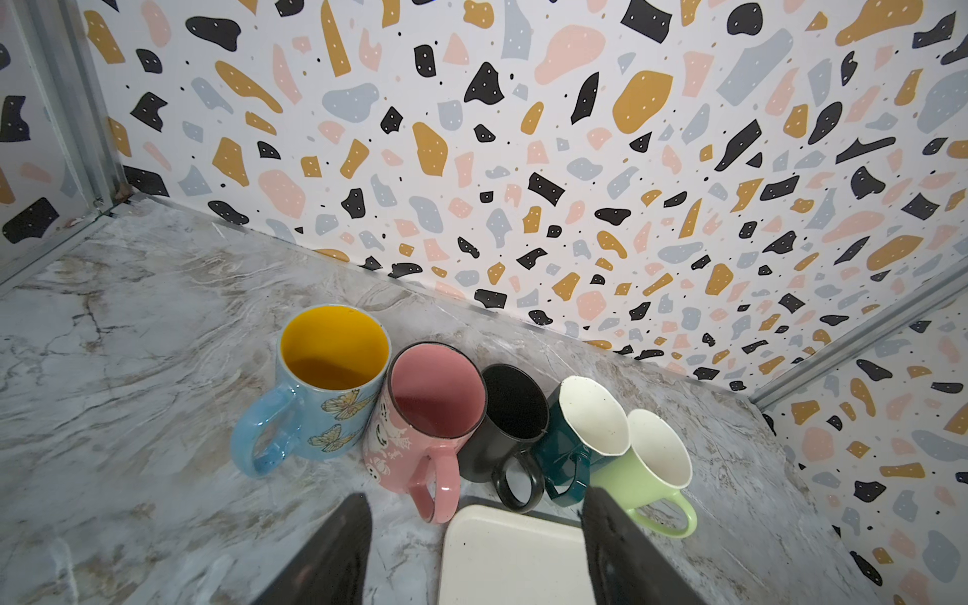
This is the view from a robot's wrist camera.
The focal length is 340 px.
If the wrist camera were aimed at the pink mug located at (431, 406), which way should it pan to aim at the green mug located at (637, 475), right or left?
=> right
Is a left pan the correct fix for the green mug located at (637, 475) being off-centre?
=> no
Loading items starting from the right side of the image, is the butterfly mug located at (334, 343) loaded before or after the black mug located at (512, 439)?
=> after
If this photo were rotated 90 degrees counterclockwise, would the butterfly mug located at (334, 343) end up nearer the bottom or top?
=> bottom
